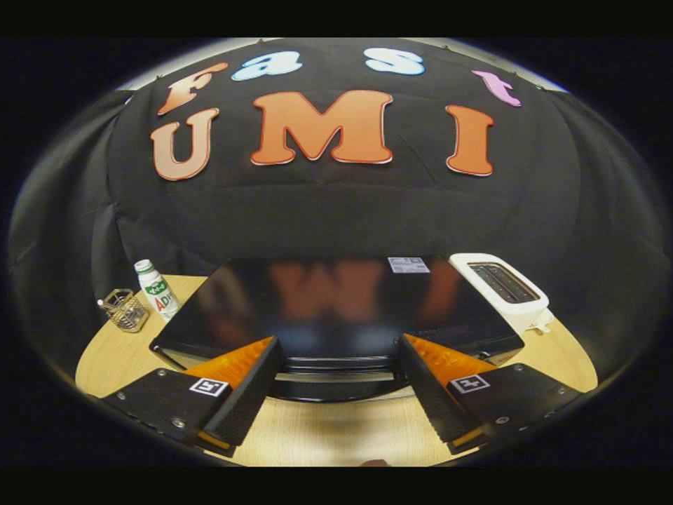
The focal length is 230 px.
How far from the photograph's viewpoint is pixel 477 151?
1.686 feet

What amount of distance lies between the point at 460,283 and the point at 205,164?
0.742 metres

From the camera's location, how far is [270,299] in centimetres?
24.2

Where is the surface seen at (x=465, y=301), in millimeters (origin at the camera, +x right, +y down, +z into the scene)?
(149, 63, 228)

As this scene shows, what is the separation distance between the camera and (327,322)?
205 mm

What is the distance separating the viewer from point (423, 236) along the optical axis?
2.125 ft

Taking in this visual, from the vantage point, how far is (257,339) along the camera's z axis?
0.587ft

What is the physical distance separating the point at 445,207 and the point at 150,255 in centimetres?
113.7

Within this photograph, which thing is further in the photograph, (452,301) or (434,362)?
(452,301)

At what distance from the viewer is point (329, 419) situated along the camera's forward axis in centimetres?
22.8

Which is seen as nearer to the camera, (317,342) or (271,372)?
(271,372)

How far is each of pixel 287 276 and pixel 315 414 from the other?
227 mm

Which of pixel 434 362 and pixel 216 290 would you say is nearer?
pixel 434 362

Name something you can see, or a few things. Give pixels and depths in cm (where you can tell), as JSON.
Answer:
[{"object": "black toaster oven", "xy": [334, 301], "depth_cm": 23.9}, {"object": "wooden table", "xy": [334, 435]}, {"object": "white pop-up toaster", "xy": [505, 287], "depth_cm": 33.5}, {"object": "wire basket", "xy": [125, 310]}, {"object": "green cap", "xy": [142, 266], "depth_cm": 31.8}]

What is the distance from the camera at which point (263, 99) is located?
483 millimetres

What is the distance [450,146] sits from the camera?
52.1 centimetres

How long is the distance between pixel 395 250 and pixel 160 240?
2.888 ft

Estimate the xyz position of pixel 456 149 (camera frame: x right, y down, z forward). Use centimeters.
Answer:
(33.3, -33.6, 52.0)
